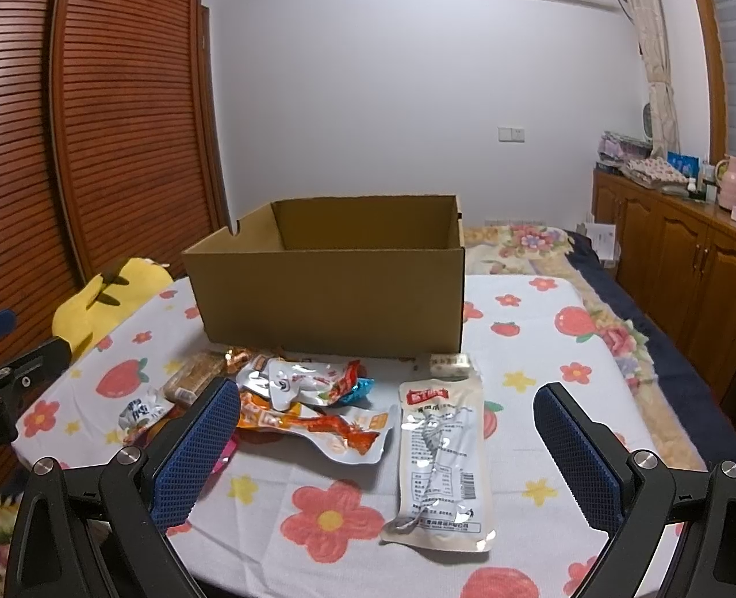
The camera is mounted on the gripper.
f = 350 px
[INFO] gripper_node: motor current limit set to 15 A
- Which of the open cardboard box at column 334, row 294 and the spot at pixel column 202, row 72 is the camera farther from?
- The spot at pixel column 202, row 72.
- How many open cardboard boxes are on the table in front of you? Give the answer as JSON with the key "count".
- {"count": 1}
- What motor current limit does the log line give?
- 15 A
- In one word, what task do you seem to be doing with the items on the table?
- Packing
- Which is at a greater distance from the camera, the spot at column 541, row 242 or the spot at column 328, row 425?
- The spot at column 541, row 242.
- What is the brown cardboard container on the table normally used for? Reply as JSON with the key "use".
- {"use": "storing or carrying things"}
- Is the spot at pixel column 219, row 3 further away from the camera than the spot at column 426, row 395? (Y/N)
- Y.
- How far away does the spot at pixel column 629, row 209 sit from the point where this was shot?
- About 1.47m.
